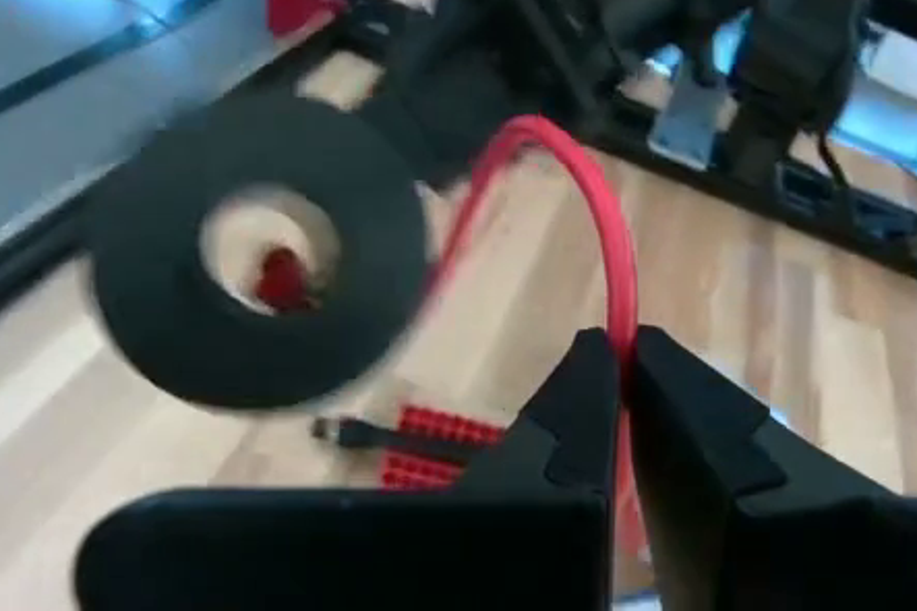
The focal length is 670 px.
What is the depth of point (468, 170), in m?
0.186
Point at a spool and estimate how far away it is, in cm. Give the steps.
Position in the image: (232, 355)
Edges: (108, 330), (412, 178)
Size in pixels = sqrt((412 - 108)**2 + (330 - 178)**2) = 340 px
Actual size ~ 6.4 cm
Distance = focal length * actual size / size in pixels = 670 * 6.4 / 340 = 12.6 cm
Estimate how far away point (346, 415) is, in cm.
34.2
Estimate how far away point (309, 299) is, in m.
0.134
